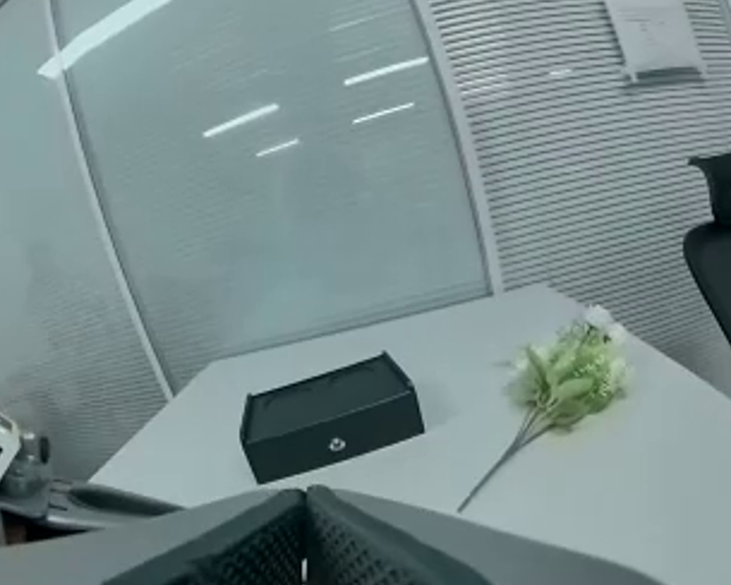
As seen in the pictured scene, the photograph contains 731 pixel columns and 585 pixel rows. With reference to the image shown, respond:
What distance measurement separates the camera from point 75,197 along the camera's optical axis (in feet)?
3.171

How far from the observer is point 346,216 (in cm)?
100.5

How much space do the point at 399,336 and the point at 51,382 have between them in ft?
4.565

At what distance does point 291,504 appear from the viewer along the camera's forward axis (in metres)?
0.091

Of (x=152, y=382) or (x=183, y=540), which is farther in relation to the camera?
(x=152, y=382)

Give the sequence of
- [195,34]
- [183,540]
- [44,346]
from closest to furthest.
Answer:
[183,540], [195,34], [44,346]

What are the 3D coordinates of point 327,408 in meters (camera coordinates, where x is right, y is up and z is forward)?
(-0.051, -0.162, 0.488)

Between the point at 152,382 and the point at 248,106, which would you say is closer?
the point at 248,106

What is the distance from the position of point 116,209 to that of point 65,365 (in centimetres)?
67.5

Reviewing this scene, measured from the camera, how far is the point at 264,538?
0.078 metres

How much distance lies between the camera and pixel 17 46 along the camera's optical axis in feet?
2.731

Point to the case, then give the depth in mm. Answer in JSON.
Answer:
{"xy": [334, 420], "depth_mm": 458}

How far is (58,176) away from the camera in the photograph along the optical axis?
948 mm

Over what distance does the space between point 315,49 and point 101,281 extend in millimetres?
1002

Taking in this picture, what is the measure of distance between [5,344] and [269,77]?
1.507 metres

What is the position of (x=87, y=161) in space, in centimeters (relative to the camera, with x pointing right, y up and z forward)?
(-89.5, 44.8, 94.7)

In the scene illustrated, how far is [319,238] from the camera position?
40.02 inches

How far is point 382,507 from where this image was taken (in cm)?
9.0
